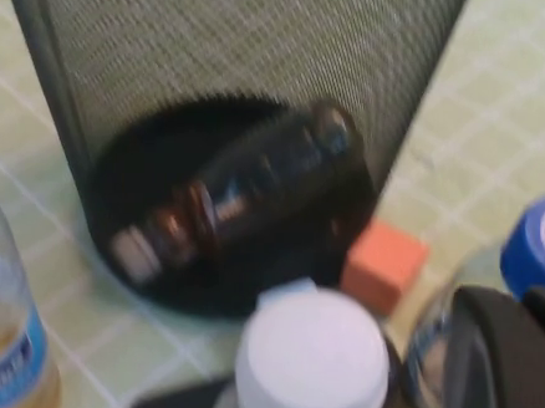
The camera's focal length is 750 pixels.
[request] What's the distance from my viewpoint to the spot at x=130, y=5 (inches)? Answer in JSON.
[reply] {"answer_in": 10.0}
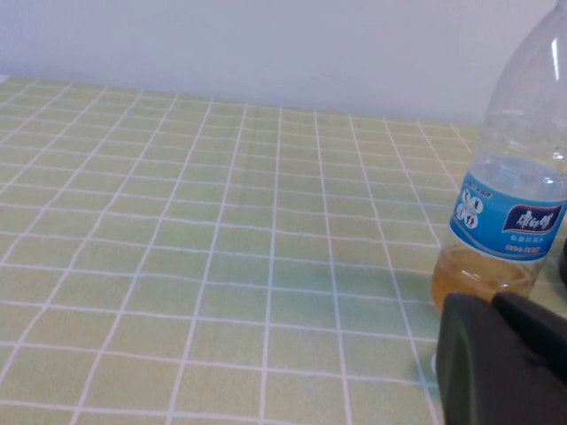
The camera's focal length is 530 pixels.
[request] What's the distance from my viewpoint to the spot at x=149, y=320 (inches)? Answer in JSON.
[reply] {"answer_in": 13.4}
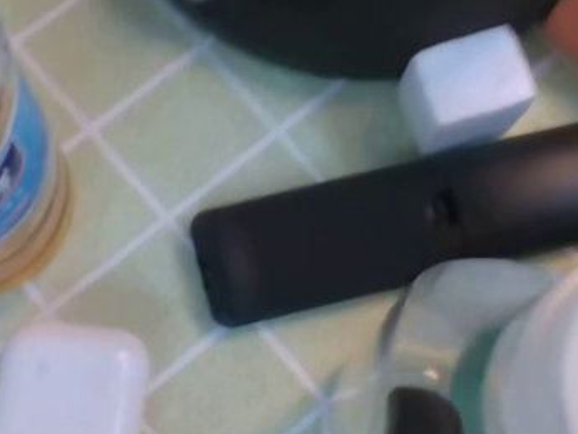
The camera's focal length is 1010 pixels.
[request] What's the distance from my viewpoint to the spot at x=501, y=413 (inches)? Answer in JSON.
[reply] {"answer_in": 5.1}
